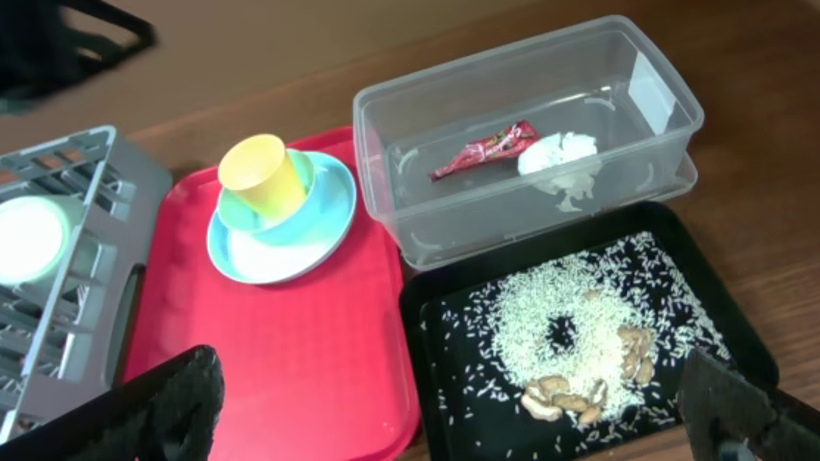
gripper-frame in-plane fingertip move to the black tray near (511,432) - 4.9 cm right, 26.9 cm down.
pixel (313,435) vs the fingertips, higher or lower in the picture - Lower.
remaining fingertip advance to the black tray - 20.4 cm.
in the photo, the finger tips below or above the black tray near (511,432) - Above.
